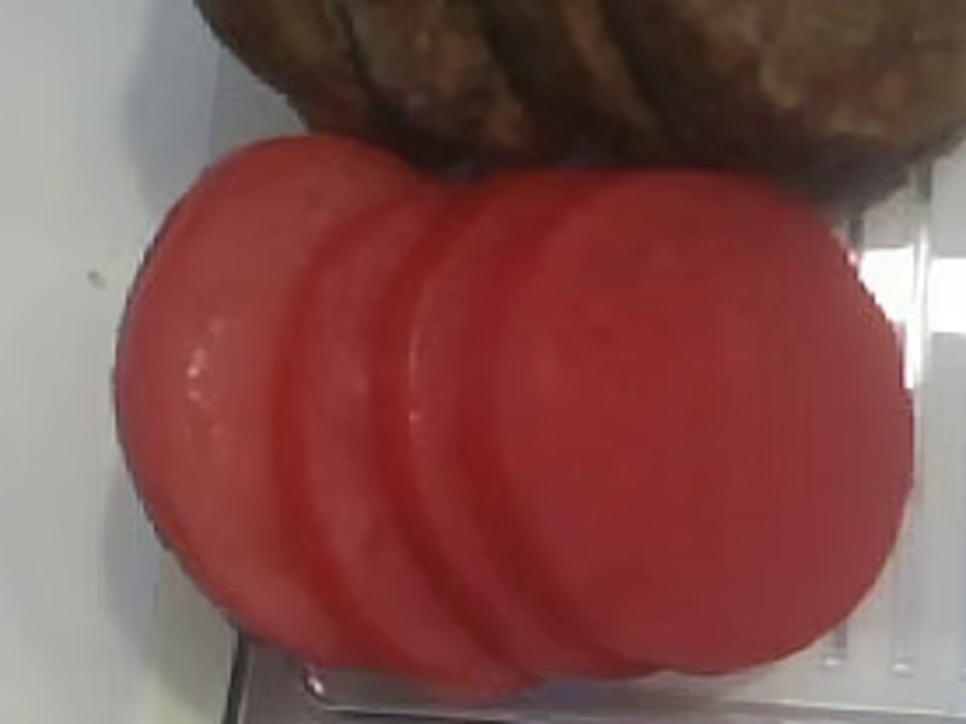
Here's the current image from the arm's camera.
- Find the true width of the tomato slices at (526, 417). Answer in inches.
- About 3.2 inches, judging by the image.
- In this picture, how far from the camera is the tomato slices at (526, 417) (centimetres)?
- The camera is 24.9 centimetres from the tomato slices at (526, 417).
